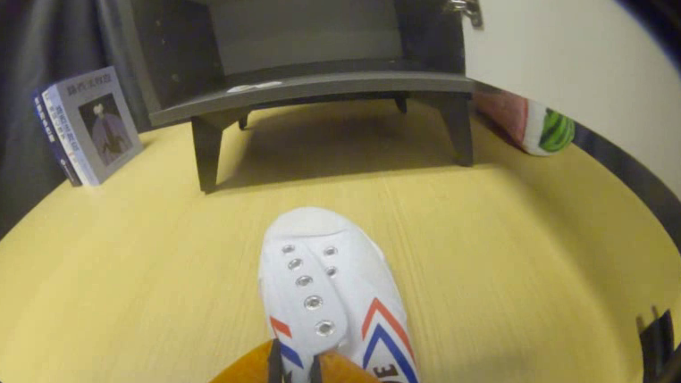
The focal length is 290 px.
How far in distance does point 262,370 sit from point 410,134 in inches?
16.47

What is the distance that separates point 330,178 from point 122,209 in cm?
28.7

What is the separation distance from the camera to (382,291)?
16.0 cm

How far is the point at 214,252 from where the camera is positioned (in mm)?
242

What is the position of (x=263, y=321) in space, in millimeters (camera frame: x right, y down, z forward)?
(-52, 103, 179)

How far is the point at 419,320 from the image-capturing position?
172mm

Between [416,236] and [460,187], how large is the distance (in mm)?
105

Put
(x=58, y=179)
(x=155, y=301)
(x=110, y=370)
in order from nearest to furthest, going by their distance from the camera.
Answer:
(x=110, y=370) → (x=155, y=301) → (x=58, y=179)

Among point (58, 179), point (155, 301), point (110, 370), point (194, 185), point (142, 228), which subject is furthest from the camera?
point (58, 179)

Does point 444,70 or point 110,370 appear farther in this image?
point 444,70

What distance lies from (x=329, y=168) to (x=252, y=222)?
0.427 ft

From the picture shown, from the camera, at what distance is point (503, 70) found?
0.21 m

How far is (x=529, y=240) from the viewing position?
23.1 cm

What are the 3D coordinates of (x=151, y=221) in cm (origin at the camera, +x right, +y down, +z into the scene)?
(-21.8, 3.4, 28.8)

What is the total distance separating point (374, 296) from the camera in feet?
0.51

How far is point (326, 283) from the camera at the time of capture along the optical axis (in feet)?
0.51

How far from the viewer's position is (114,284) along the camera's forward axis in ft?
0.67

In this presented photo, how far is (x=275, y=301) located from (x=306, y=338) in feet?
0.10

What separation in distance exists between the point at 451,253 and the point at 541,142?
0.949ft

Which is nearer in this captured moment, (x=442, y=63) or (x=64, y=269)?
(x=64, y=269)

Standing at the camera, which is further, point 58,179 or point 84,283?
point 58,179

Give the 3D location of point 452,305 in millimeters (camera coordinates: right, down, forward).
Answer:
(82, 88, 180)

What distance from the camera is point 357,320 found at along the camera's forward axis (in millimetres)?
141
